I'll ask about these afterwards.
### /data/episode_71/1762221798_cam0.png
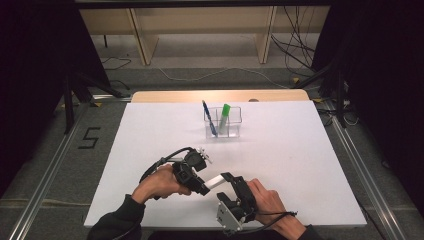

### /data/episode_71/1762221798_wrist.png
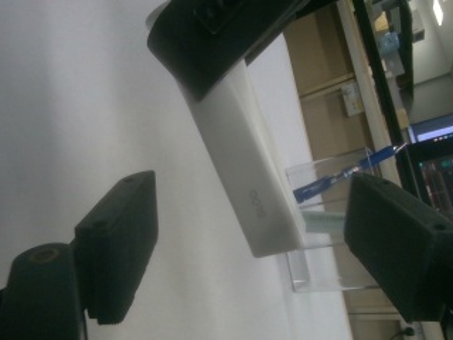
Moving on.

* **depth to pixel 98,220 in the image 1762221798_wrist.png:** 7 cm
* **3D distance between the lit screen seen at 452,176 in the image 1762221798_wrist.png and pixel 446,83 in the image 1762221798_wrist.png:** 291 cm
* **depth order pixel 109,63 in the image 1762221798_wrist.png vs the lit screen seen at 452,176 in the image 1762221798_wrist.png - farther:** the lit screen seen at 452,176 in the image 1762221798_wrist.png
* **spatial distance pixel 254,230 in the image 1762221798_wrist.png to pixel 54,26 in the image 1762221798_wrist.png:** 14 cm
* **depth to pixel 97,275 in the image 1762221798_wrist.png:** 6 cm
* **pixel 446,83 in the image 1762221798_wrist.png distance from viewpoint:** 382 cm
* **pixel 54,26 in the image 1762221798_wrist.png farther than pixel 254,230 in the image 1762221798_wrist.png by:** 4 cm
